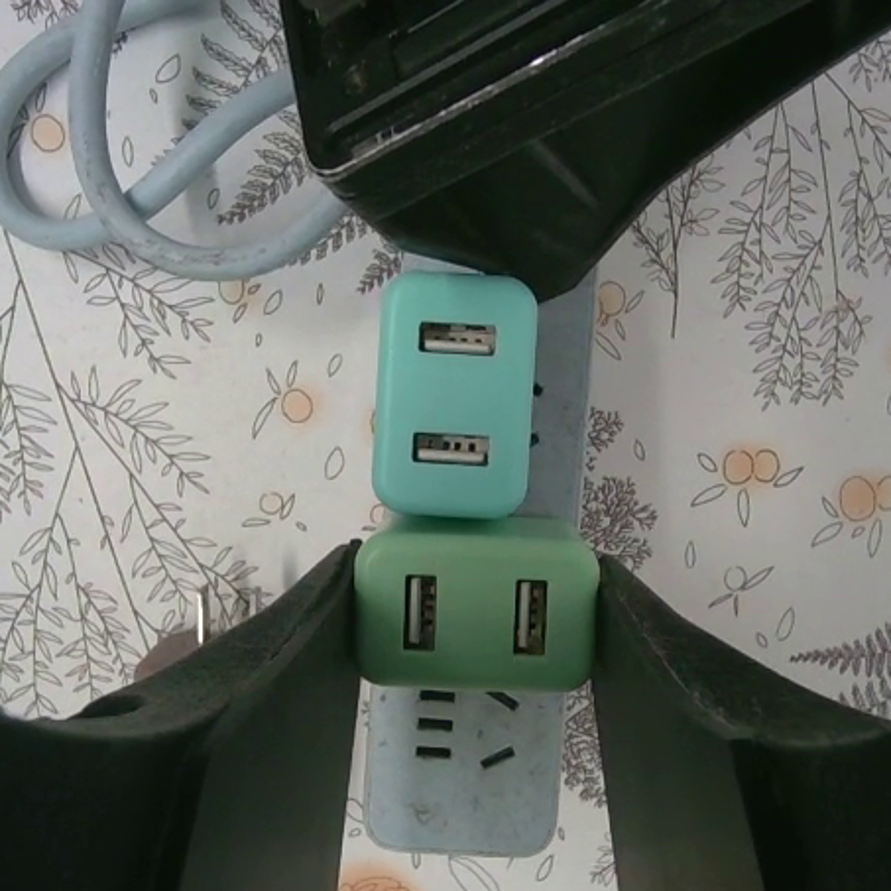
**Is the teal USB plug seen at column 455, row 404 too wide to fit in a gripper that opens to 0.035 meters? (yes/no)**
no

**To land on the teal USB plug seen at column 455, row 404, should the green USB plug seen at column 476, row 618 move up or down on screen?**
up

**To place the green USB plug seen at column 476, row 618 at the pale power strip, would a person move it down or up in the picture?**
down

